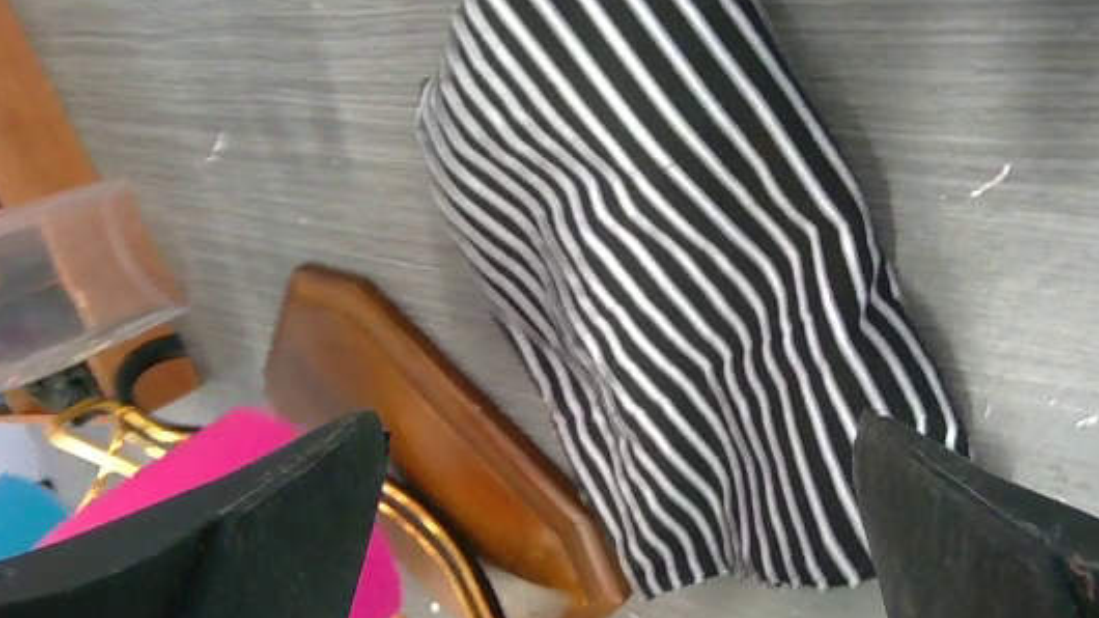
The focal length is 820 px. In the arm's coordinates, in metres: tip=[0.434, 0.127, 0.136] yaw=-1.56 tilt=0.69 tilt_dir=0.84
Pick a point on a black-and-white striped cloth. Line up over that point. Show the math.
Black-and-white striped cloth: at (681, 345)
Where the gripper would land: (806, 269)
Offset right in the image ≈ -0.038 m
Offset up in the image ≈ -0.033 m
Image right, in the arm's axes = (cos(yaw), sin(yaw)) = (cos(-1.56), sin(-1.56)) = (0.011, -1.000)
Image up, in the arm's axes = (-sin(yaw), cos(yaw)) = (1.000, 0.011)
Move = offset right × image right + offset up × image up = -0.038 × (0.011, -1.000) + (-0.033) × (1.000, 0.011) = (-0.033, 0.038) m
Target = tip + move = (0.434, 0.127) + (-0.033, 0.038) = (0.401, 0.165) m
Length of the move = √((-0.033)² + 0.038²) = 0.050 m
Lined up to begin with (within 0.02 m)? 0.050 ≥ 0.02, so no
